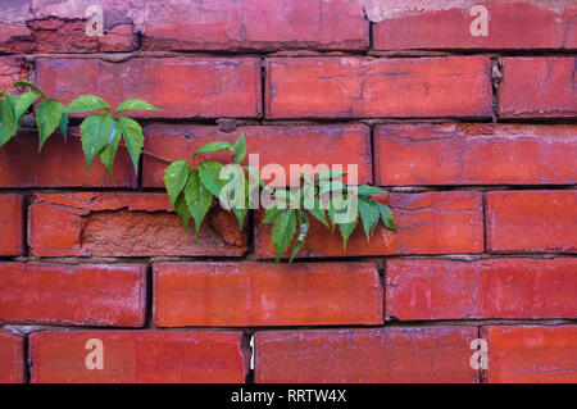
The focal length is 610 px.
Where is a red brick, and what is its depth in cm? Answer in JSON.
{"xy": [266, 148], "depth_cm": 68.6}
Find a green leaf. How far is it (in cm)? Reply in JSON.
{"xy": [196, 199], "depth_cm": 64.9}
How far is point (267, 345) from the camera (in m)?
0.679
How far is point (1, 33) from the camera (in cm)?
69.0
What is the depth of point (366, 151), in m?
0.688
